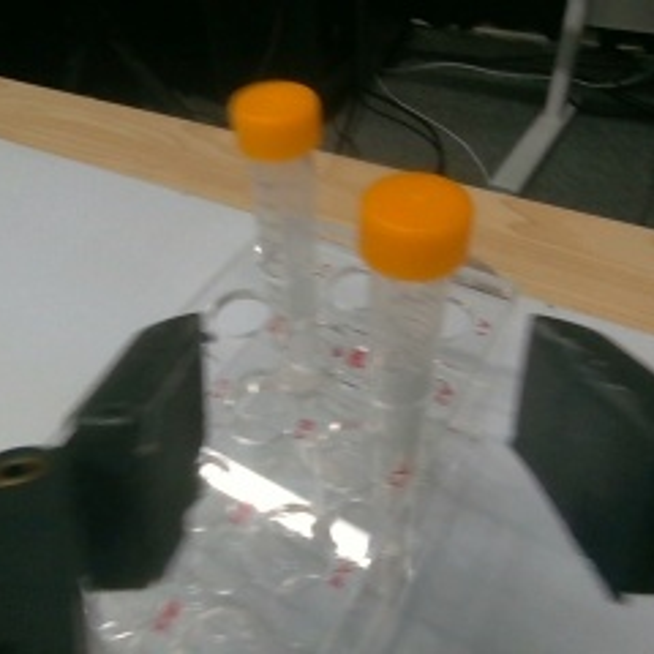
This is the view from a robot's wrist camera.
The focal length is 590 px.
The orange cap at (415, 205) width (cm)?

around 1.9 centimetres

